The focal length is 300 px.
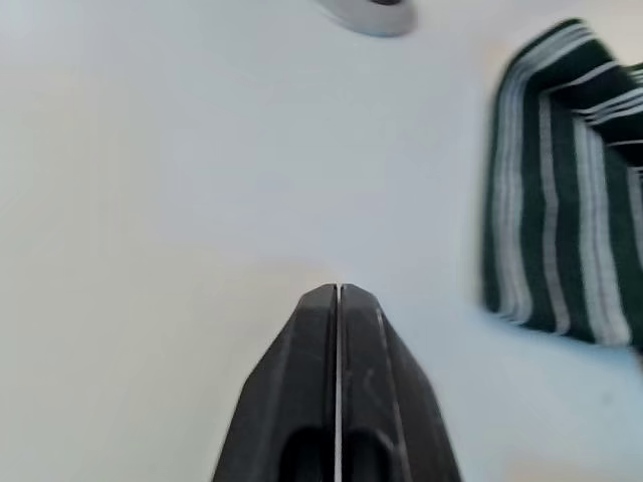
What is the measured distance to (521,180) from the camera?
0.17 meters

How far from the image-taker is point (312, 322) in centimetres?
7.1

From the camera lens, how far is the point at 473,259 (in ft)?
0.48

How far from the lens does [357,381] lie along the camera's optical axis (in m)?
0.06

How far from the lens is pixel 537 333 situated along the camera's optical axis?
0.14 metres

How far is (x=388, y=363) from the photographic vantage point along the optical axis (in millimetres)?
62

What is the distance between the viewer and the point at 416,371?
6.4 centimetres

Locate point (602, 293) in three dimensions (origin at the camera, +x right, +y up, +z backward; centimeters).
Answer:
(14.2, -1.7, -15.8)

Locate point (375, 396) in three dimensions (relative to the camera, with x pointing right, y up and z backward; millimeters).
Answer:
(9, -25, -57)

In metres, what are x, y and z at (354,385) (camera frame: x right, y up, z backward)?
(0.005, -0.024, -0.058)

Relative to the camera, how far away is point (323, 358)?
0.06m

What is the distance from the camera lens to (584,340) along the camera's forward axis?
0.15 m
